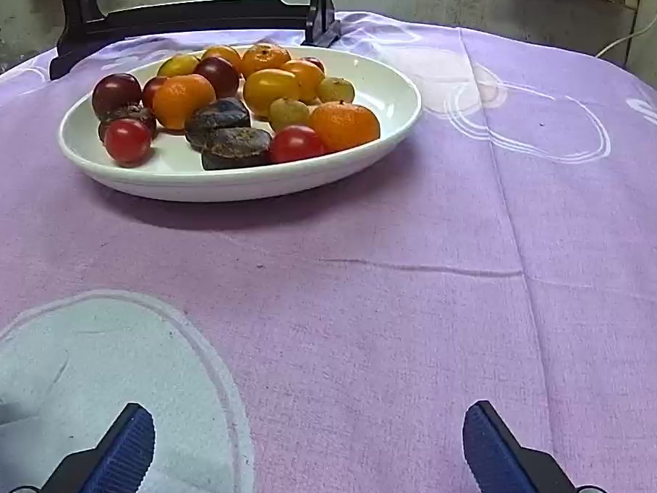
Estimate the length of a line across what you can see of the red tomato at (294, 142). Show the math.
Real size ≈ 2.7 cm
Edges: (269, 147), (319, 138)
Size in pixels = √((319 - 269)² + (147 - 138)²) = 51 px
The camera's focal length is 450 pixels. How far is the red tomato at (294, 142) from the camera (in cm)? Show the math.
Distance = focal length · real size / size in pixels = 450 · 2.7 / 51 = 23.8 cm
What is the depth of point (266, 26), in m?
0.452
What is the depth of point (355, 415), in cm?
15.4
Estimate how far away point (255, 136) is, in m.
0.242
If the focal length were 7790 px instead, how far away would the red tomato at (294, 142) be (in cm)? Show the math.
Distance = focal length · real size / size in pixels = 7790 · 2.7 / 51 = 412.4 cm
